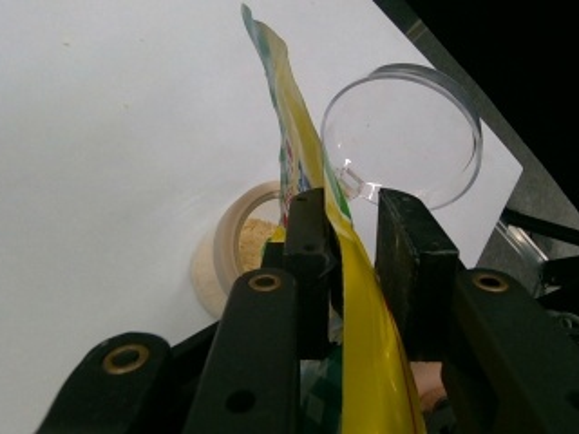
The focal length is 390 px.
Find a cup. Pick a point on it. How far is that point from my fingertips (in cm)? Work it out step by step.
Where the fingertips would meet: at (348, 224), depth ≈ 11.2 cm
Cup: at (409, 127), depth ≈ 18.9 cm
Forward = object depth - fingertip depth = 18.9 - 11.2 = 7.7 cm
Right of the fingertips ≈ 3.7 cm
Down from the fingertips ≈ -4.5 cm
Distance = √(forward² + right² + down²) = √(7.7² + 3.7² + (-4.5)²) = 9.7 cm
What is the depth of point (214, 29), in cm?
33.1
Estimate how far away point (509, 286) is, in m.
0.07
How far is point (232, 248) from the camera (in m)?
0.20
